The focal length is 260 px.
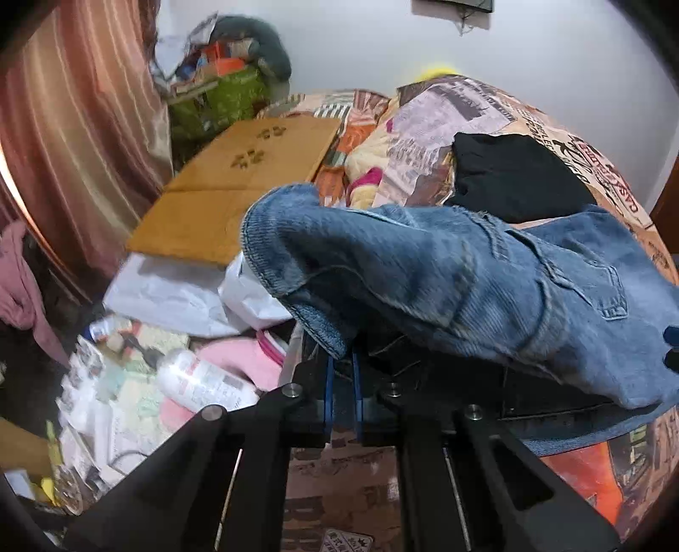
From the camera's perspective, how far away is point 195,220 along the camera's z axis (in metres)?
0.38

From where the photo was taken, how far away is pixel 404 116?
51.6 cm

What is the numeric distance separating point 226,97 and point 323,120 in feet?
2.51

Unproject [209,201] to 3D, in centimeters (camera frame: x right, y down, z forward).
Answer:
(-22.9, -12.6, 40.4)

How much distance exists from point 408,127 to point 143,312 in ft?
2.14

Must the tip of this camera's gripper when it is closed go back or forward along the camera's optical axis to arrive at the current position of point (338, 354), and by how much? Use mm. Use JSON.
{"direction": "back", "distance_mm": 31}

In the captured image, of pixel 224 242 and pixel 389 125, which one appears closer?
pixel 224 242

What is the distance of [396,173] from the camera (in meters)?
0.33

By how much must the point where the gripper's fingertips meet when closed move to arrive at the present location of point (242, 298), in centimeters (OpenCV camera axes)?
(-11.2, -0.6, 15.2)

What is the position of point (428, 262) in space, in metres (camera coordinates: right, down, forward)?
(0.030, -0.004, 0.084)

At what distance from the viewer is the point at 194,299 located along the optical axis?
388mm

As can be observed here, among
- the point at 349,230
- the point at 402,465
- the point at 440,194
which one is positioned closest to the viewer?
the point at 402,465

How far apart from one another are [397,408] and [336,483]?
98 millimetres

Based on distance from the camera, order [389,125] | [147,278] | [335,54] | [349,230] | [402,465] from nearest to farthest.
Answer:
[402,465] → [349,230] → [147,278] → [389,125] → [335,54]

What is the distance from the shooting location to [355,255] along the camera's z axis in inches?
3.36

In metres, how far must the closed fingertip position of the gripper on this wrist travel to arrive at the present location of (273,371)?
0.19

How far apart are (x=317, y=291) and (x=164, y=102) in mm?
1558

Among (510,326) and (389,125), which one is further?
(389,125)

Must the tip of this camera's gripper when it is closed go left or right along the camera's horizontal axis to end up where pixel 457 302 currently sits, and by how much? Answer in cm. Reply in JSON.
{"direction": "right", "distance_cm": 4.2}

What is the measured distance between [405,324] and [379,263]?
2.6 centimetres

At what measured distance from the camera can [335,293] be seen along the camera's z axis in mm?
98

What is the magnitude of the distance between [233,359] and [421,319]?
29.1 centimetres

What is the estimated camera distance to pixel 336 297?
99mm

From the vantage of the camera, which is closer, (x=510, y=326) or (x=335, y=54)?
(x=510, y=326)

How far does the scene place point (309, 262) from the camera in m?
0.09

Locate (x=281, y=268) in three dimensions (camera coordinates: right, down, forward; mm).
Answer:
(-21, -2, 93)

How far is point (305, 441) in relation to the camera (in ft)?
0.21
